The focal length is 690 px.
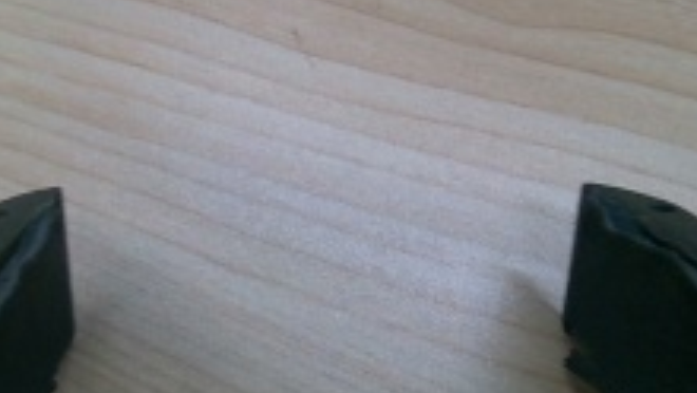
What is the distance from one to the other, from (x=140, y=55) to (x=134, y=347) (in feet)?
0.181

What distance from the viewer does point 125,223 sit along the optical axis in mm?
108

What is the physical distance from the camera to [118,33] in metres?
0.126

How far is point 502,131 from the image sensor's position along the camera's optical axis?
0.124 meters

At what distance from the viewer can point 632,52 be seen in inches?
5.35

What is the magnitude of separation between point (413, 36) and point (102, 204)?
6.6cm

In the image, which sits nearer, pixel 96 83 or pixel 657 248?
pixel 657 248

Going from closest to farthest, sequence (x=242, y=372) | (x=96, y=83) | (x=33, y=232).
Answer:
(x=33, y=232) → (x=242, y=372) → (x=96, y=83)

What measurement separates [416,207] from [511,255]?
0.054 ft

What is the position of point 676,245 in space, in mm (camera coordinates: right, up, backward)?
(34, -5, -77)

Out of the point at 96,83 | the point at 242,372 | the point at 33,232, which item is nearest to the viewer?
the point at 33,232

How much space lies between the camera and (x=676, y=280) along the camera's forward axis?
0.244ft

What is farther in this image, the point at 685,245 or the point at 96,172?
the point at 96,172

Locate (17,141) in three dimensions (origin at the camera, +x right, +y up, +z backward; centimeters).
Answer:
(-5.7, 1.0, -11.3)

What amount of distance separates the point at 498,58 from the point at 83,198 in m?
0.079

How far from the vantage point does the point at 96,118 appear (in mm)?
117

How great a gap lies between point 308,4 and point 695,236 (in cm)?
8.2

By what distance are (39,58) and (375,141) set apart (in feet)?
0.209

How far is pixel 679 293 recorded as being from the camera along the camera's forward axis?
0.243 ft

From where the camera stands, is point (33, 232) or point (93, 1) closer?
point (33, 232)

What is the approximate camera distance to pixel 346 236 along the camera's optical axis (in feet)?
0.365

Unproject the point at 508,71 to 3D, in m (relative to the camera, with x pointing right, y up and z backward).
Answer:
(0.029, 0.023, -0.131)

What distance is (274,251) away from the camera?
0.108m
